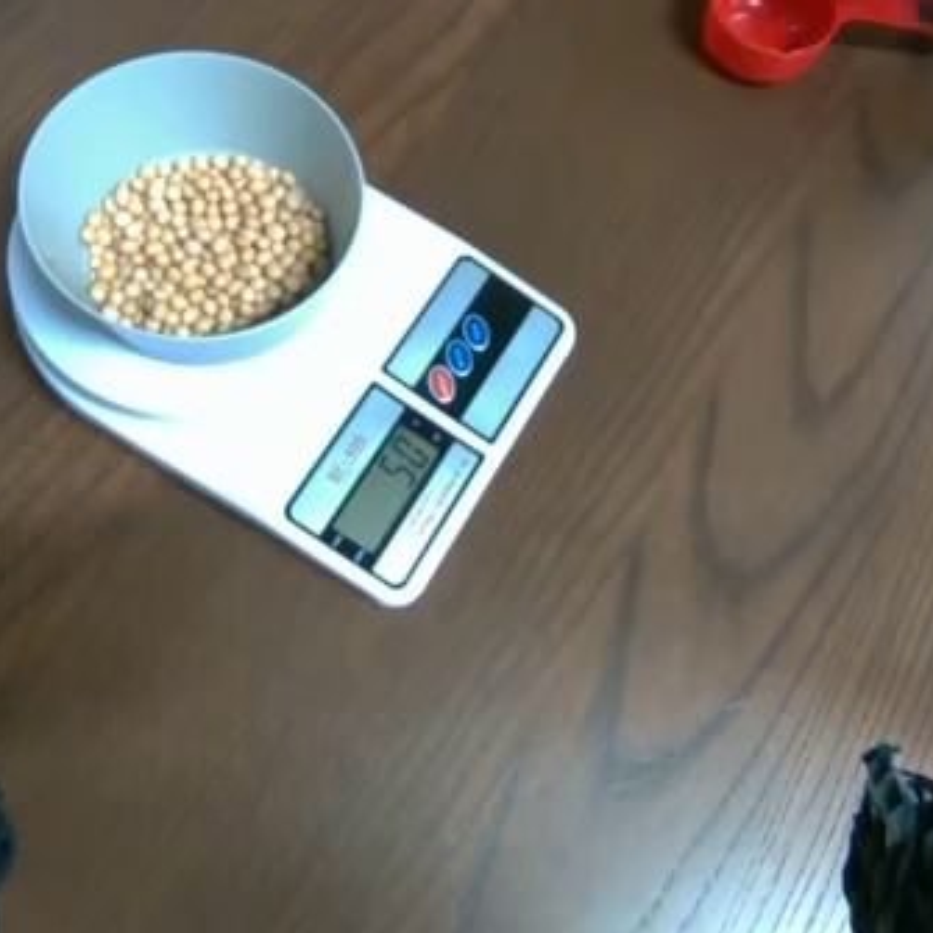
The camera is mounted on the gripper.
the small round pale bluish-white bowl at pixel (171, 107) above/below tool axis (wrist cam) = up: 2.2 inches
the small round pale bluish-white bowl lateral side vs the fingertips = left
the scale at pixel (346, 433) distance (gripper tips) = 10.9 inches
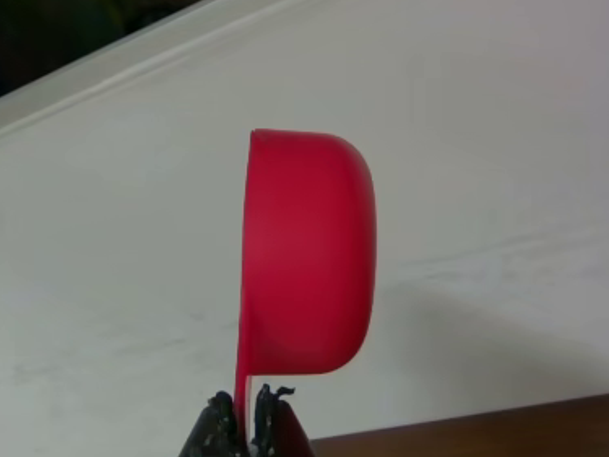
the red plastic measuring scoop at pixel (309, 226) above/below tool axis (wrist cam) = up: 1.5 inches
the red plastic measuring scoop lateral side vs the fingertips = right
